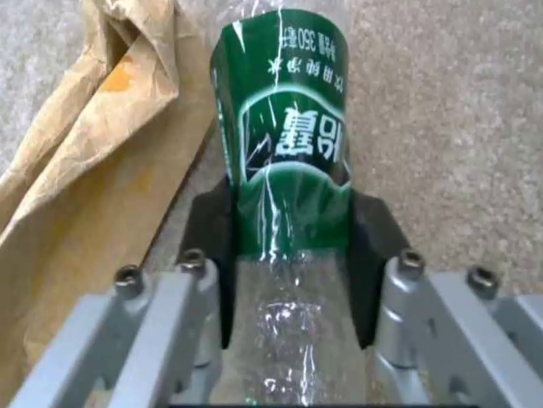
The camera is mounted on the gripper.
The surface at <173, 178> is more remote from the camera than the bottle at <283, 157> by 2.5 inches.
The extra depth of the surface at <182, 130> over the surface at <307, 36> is 2.2 inches.
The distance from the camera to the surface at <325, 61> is 4.4 inches.
